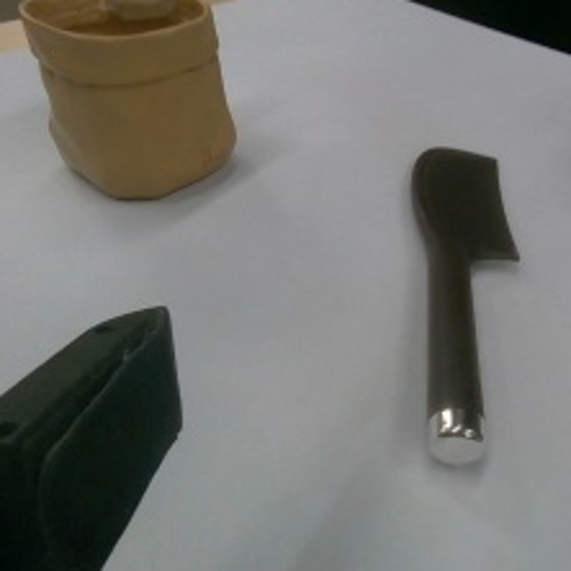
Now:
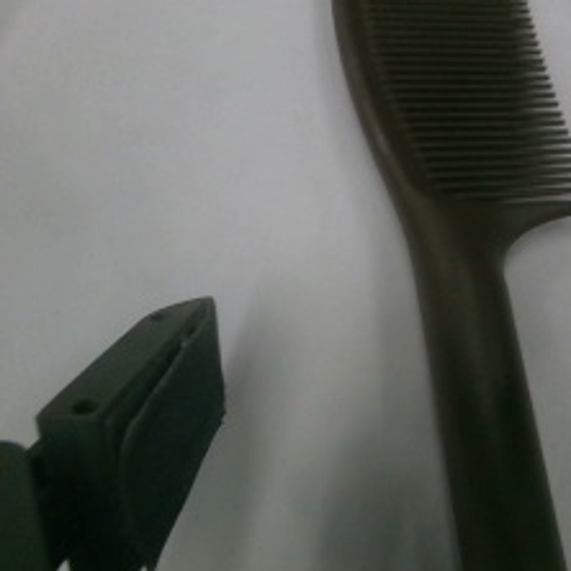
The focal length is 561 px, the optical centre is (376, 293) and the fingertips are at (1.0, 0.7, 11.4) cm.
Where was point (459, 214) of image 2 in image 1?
[450, 240]
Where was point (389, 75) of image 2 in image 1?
[429, 186]
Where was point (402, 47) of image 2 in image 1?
[437, 177]
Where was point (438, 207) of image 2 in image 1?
[441, 236]
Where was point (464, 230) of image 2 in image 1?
[452, 245]
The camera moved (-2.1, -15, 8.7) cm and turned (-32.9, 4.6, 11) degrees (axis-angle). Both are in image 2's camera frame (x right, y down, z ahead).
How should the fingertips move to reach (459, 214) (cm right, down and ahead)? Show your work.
Match in image 1: (450, 240)
Lens distortion: small
Without the rotation = (450, 240) rotated by (32.9, -4.6, -11) degrees = (366, -160)
Shift in y = -160 − 214 = -374 px
Pixels from centre = -160 − 293 = -453 px
Depth = (focal length × move down − pixels from centre × move ahead) ÷ shift = (561 × (-15) − (-453) × 8.7) ÷ (-374) = (-8415 − (-3941.1)) ÷ (-374) = -4473.9 ÷ (-374) = 12.0 cm
Right of the camera = (x − centre x) × depth ÷ focal length = (459 − 376) × 12.0 ÷ 561 = 1.8 cm
Down from the camera = (y − centre y) × depth ÷ focal length = (214 − 293) × 12.0 ÷ 561 = -1.7 cm
From the fingertips = (right, down, depth) − fingertips = (1.8, -1.7, 12.0) − (1.0, 0.7, 11.4) = (0.8, -2.4, 0.6) cm
Would closing now pinch that exact spot? no
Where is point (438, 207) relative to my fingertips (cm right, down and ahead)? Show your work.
Match in image 1: (441, 236)
Lens distortion: small
Without the rotation = (441, 236) rotated by (32.9, -4.6, -11) degrees = (354, -164)
Shift in y = -164 − 207 = -371 px
Pixels from centre = -164 − 293 = -457 px
Depth = (focal length × move down − pixels from centre × move ahead) ÷ shift = (561 × (-15) − (-457) × 8.7) ÷ (-371) = (-8415 − (-3975.9)) ÷ (-371) = -4439.1 ÷ (-371) = 12.0 cm
Right of the camera = (x − centre x) × depth ÷ focal length = (438 − 376) × 12.0 ÷ 561 = 1.3 cm
Down from the camera = (y − centre y) × depth ÷ focal length = (207 − 293) × 12.0 ÷ 561 = -1.8 cm
From the fingertips = (right, down, depth) − fingertips = (1.3, -1.8, 12.0) − (1.0, 0.7, 11.4) = (0.3, -2.5, 0.6) cm
Would closing now pinch that exact spot? no
